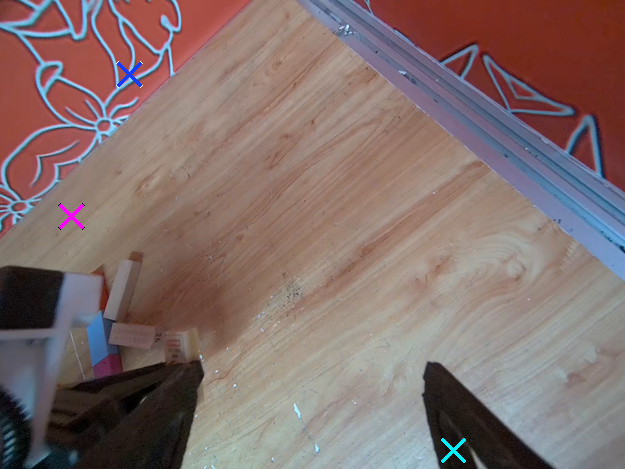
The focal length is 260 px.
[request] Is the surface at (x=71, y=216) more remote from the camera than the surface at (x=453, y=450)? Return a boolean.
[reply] true
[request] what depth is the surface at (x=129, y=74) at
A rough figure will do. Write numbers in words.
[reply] forty-seven centimetres
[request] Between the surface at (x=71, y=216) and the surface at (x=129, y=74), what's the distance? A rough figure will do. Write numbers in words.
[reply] twenty-six centimetres
